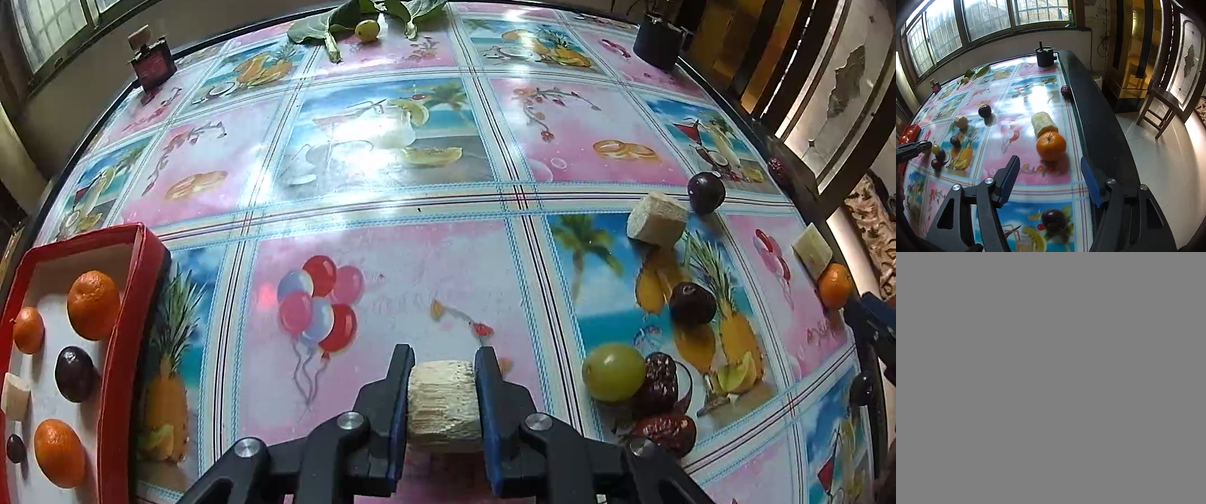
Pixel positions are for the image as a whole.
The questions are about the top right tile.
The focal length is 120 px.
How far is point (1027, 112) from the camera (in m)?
0.22
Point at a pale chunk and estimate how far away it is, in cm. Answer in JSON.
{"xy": [1043, 123], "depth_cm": 15.9}
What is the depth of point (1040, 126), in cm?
15.8
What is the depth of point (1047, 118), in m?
0.17
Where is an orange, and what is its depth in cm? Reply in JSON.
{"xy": [1051, 145], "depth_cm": 13.3}
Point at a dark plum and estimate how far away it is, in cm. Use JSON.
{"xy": [1054, 220], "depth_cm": 9.3}
